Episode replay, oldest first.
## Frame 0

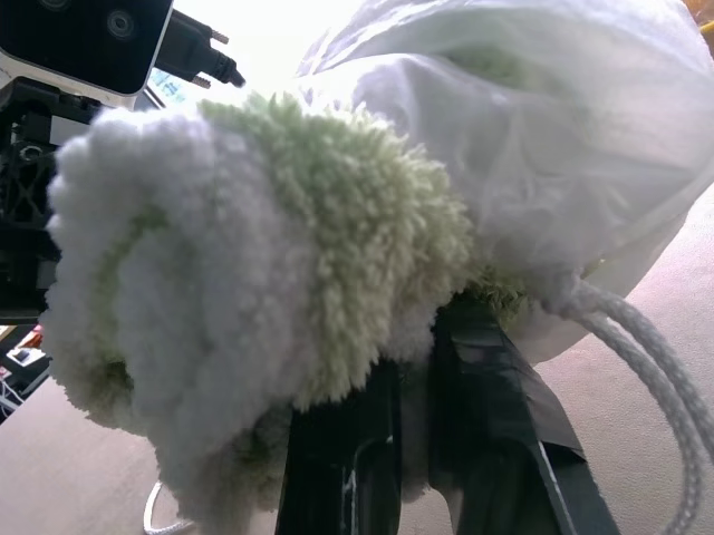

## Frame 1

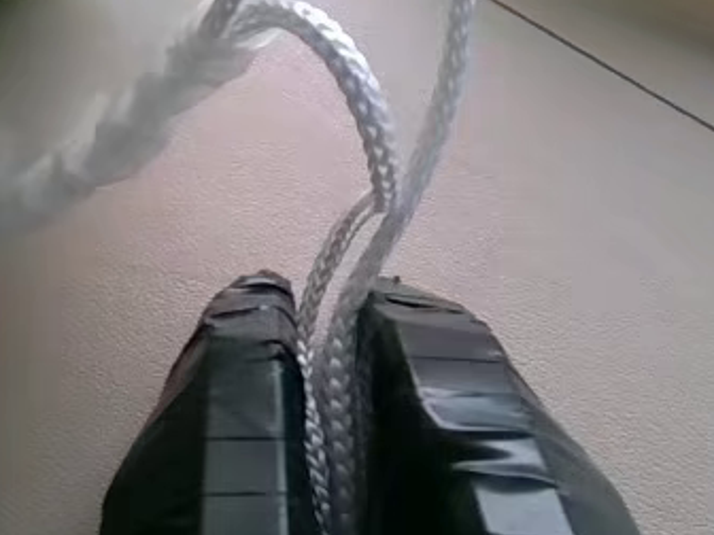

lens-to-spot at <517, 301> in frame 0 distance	8.6 cm.
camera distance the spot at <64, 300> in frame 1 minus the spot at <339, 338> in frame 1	2.1 cm.
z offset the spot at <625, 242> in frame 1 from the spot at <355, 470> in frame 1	7.0 cm.
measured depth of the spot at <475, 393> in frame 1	7.0 cm.
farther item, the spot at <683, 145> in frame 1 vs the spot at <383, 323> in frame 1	The spot at <683, 145> in frame 1.
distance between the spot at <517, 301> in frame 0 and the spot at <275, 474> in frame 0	5.4 cm.
